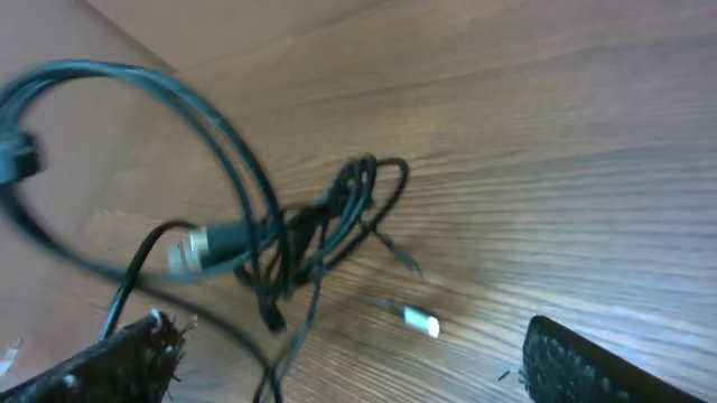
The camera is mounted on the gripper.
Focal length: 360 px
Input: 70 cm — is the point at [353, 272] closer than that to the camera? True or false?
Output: True
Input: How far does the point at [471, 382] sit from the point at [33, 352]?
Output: Estimated: 842 mm.
